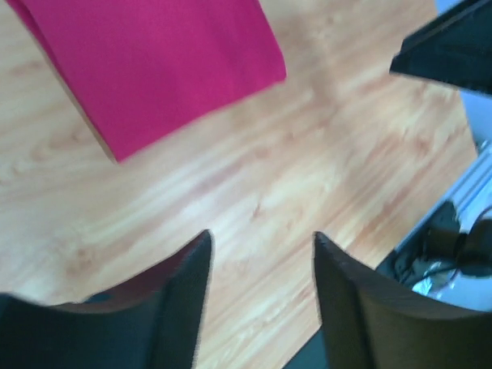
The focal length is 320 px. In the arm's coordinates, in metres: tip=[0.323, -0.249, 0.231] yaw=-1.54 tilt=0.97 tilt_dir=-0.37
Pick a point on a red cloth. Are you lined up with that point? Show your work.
Red cloth: at (147, 65)
Spot straight below the gripper: (162, 216)
Error right in the picture ≈ -0.020 m
Error up in the picture ≈ 0.151 m
Picture right, in the arm's axes = (cos(yaw), sin(yaw)) = (cos(-1.54), sin(-1.54)) = (0.031, -1.000)
Picture up, in the arm's axes = (-sin(yaw), cos(yaw)) = (1.000, 0.031)
Move = error right × picture right + error up × picture up = -0.020 × (0.031, -1.000) + 0.151 × (1.000, 0.031) = (0.150, 0.025) m
New position = tip + move = (0.323, -0.249) + (0.150, 0.025) = (0.473, -0.224) m
Distance to move = √(0.150² + 0.025²) = 0.152 m
Lined up (within 0.02 m)? 0.152 ≥ 0.02, so no
